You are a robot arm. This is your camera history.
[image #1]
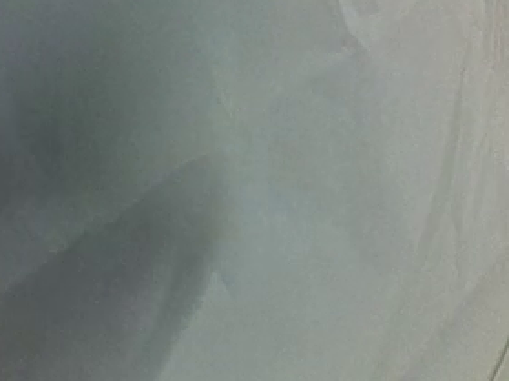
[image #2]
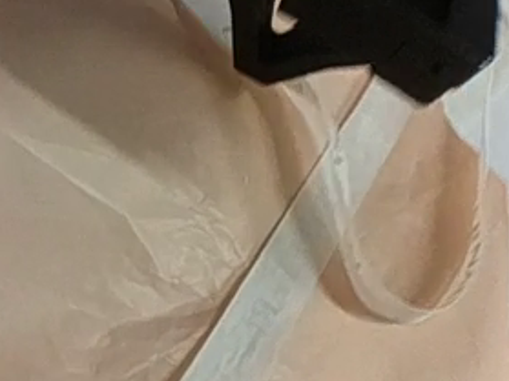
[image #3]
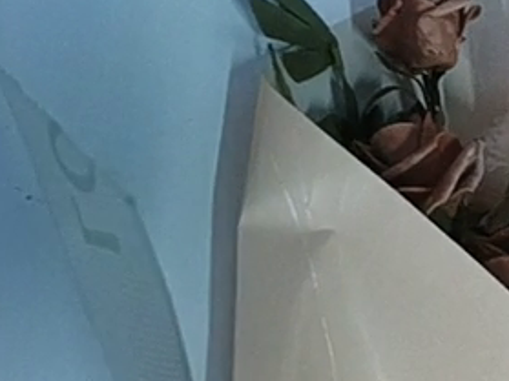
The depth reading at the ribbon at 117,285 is 20.3 centimeters.
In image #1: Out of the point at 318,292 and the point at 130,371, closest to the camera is the point at 130,371.
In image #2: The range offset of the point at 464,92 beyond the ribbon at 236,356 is 14.0 centimeters.
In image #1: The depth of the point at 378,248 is 19.0 centimeters.
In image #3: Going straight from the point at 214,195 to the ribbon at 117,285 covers 4.7 centimeters.
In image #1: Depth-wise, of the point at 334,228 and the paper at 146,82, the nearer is the paper at 146,82.
